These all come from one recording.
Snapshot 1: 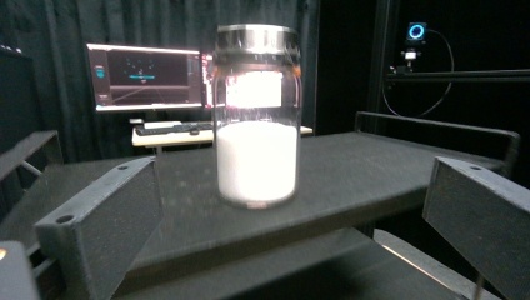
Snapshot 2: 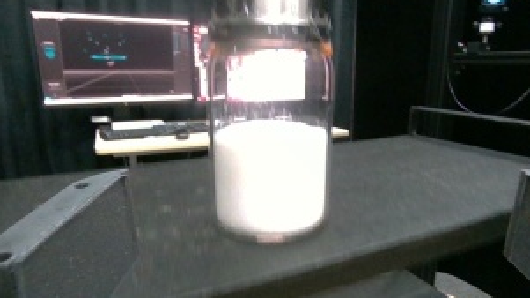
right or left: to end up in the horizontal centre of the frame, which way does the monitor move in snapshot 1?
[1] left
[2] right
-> [2]
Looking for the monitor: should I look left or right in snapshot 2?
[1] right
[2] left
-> [2]
